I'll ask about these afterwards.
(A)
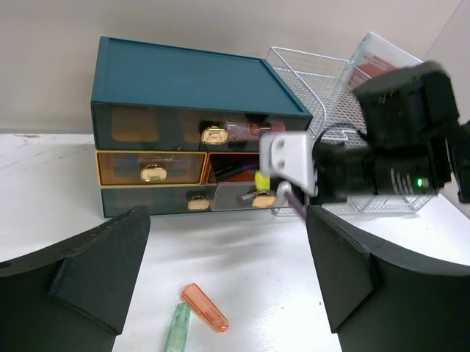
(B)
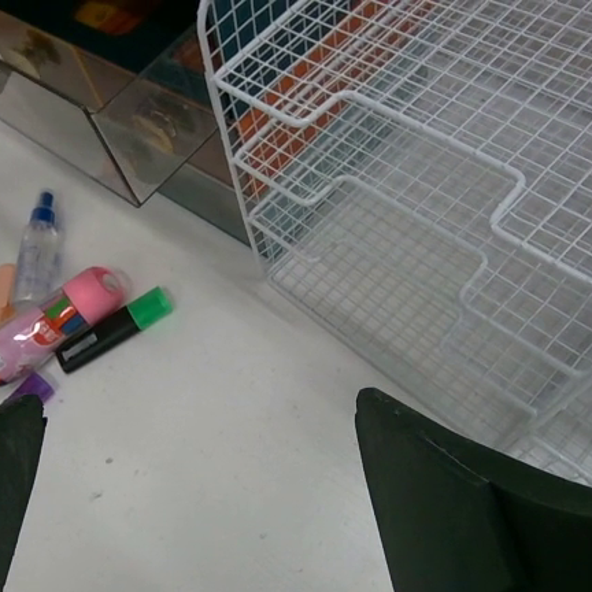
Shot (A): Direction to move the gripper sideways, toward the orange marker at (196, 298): left.
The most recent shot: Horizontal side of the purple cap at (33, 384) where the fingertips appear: right
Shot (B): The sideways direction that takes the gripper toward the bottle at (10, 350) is left.
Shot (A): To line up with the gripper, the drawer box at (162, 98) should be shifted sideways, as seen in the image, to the right.
